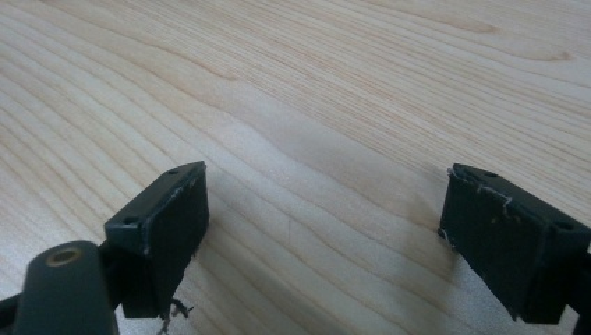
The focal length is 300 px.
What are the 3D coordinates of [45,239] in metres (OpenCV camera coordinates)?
(-0.083, 0.024, 0.100)

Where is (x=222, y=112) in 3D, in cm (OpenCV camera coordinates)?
(-3.0, -2.2, 12.4)

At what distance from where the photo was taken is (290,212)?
104 mm

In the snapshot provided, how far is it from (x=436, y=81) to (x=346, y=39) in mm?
46

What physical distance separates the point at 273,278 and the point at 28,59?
0.150 meters

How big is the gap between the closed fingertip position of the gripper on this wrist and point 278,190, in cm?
1.6

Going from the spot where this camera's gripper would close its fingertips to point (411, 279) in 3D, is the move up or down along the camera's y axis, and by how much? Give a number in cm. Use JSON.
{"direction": "down", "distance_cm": 2.9}

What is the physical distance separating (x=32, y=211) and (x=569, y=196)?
0.620 feet

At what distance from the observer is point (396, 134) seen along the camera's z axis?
11.9cm

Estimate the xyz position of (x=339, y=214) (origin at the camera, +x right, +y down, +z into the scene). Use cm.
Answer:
(1.5, 1.6, 10.4)

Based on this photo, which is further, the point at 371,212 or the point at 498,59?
the point at 498,59

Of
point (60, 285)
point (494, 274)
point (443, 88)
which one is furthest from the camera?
point (443, 88)

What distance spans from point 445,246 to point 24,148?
6.24 inches

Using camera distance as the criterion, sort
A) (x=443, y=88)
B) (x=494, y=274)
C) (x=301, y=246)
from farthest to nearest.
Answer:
(x=443, y=88) → (x=301, y=246) → (x=494, y=274)

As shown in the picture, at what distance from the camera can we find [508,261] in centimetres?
6.7

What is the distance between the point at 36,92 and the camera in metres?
0.129

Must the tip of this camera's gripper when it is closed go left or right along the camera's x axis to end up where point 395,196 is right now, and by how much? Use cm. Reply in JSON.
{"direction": "right", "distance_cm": 2.7}

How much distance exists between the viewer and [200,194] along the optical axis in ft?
0.275

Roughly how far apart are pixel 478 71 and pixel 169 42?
0.470ft

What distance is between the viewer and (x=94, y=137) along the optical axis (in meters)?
0.118

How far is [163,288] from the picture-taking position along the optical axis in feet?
0.216

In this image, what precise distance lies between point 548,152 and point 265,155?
0.108 meters

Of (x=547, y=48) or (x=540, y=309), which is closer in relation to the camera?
(x=540, y=309)

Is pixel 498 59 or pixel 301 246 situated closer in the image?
pixel 301 246

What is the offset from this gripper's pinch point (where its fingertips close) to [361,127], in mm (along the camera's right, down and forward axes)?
(18, -22, 8)

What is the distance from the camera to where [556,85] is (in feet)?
0.430

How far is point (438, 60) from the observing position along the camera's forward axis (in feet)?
0.452
